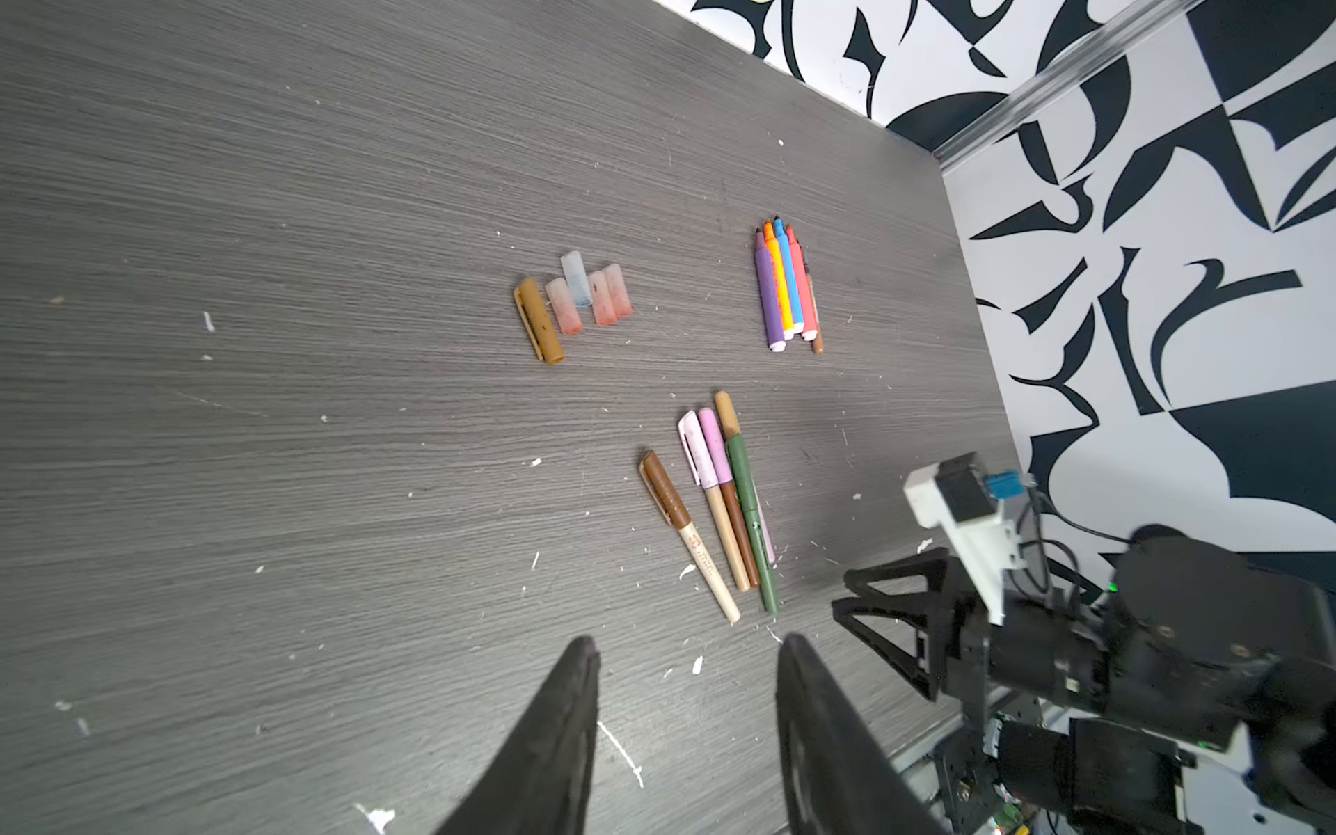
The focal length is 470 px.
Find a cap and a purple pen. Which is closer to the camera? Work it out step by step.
Cap: at (689, 427), depth: about 36.9 cm
Purple pen: at (762, 253), depth: about 47.0 cm
Comparison: 36.9 < 47.0
Closer to the camera: cap
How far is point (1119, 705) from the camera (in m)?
0.26
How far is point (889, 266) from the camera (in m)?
0.62
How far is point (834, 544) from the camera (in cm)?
43.9
